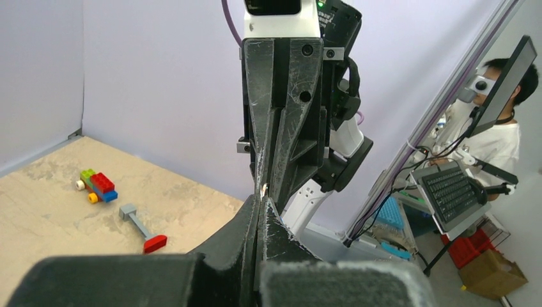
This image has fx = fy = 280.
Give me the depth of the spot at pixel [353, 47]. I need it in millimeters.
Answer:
About 705 mm.
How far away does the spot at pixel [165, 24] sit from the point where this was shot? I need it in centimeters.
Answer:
Roughly 77.5 cm from the viewpoint.
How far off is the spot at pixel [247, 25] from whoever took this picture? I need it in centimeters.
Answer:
Somewhere near 20.2 cm.
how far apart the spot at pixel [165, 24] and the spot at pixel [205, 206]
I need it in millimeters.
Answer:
Straight line: 556 mm.
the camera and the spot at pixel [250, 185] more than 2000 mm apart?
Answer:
no
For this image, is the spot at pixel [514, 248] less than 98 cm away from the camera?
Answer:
no
